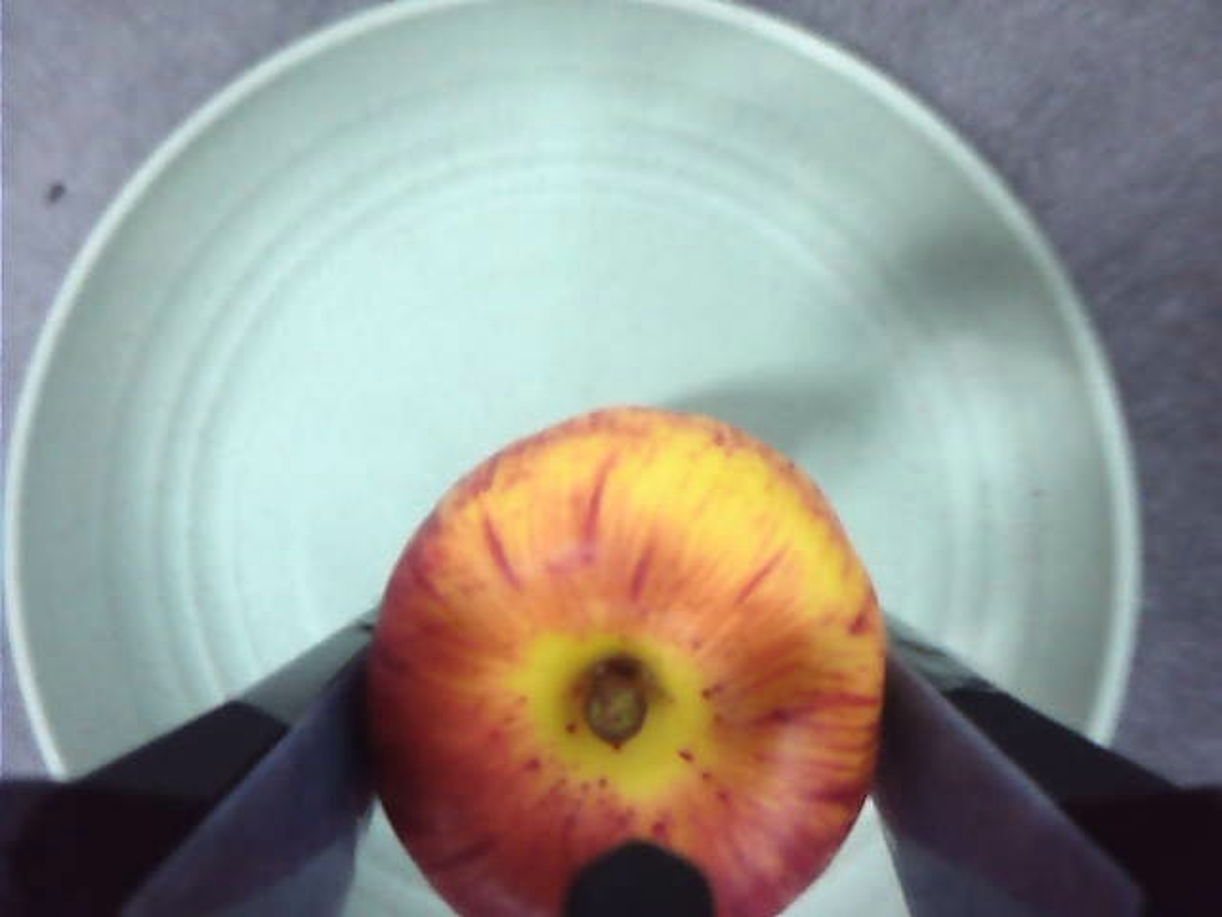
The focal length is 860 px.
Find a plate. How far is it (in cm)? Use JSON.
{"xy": [573, 232], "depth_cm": 17.5}
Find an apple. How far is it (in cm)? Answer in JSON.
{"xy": [627, 652], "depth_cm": 9.5}
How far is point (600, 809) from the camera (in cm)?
9.4
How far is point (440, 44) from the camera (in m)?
0.157
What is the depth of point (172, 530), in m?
0.180
